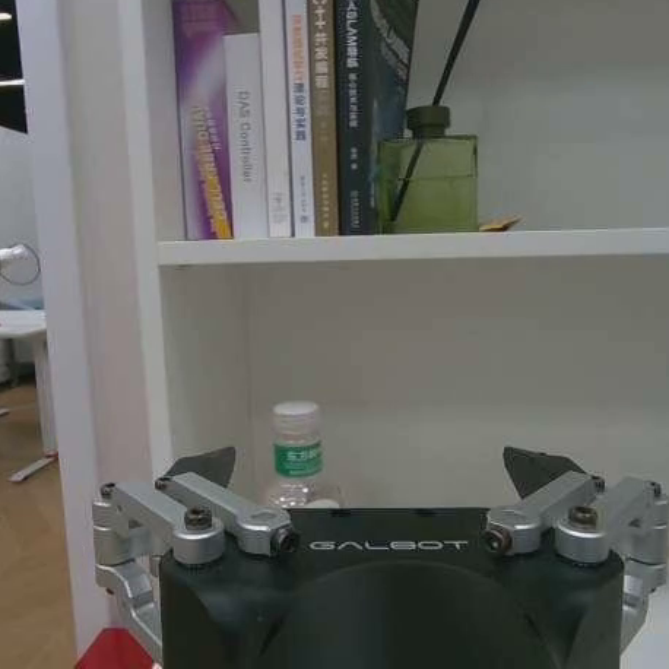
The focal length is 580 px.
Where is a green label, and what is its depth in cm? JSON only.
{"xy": [295, 460], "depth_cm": 47.9}
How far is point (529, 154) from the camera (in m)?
0.627
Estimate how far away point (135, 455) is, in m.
0.734
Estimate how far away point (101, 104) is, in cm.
67.5
